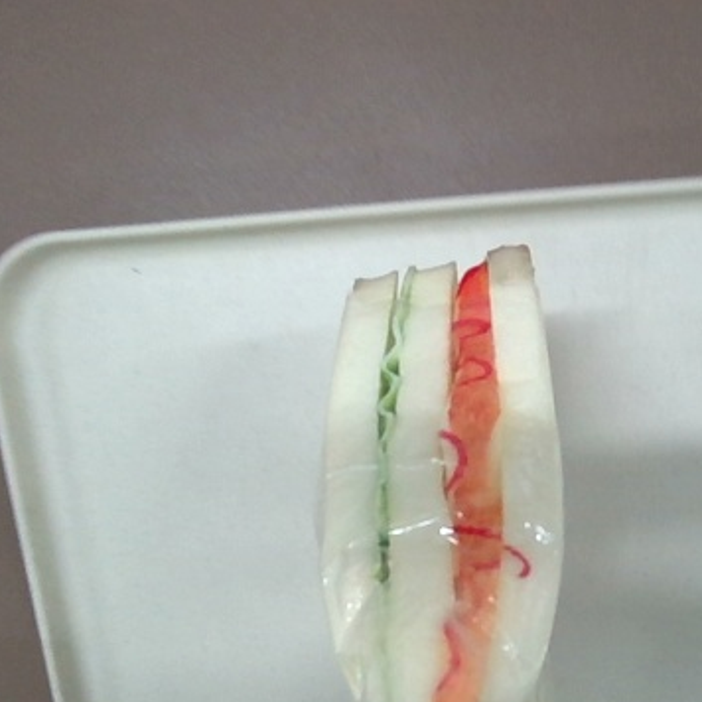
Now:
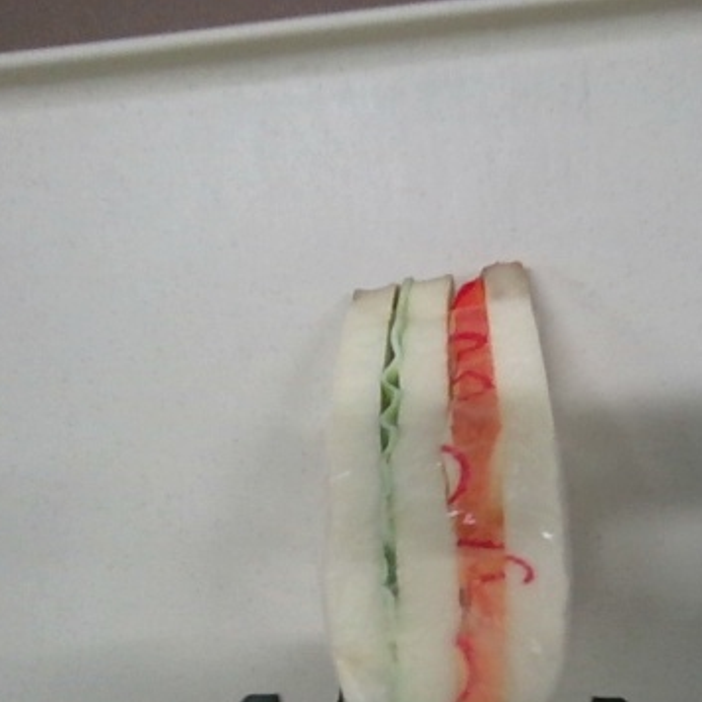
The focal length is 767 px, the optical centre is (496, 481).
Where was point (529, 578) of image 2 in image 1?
moved
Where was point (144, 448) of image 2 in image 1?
[299, 501]
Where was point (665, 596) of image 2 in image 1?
[693, 620]
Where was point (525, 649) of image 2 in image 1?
moved
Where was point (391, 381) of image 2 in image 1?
moved
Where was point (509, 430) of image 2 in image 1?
moved
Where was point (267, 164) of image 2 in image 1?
hidden
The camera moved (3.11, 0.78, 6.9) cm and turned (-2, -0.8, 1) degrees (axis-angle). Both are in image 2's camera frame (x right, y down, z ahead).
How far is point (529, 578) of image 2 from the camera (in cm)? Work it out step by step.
Match in image 1: it moved, so can't triangulate
Depth by eye ≈ 14.6 cm
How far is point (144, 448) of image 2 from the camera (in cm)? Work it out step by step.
Match in image 1: (299, 501)
Lens distortion: small
Corrected for the turn = (299, 501) rotated by (2, 0.8, -1) degrees = (311, 478)
Shift in x = 311 - 144 = 167 px
Pixels from centre = 311 - 496 = -185 px
Depth = (focal length · move right - pixels from centre · move ahead) / shift = (767 · 3.11 - (-185) · 6.9) / 167 = (2385.37 - (-1276.5)) / 167 = 3661.87 / 167 = 21.9 cm
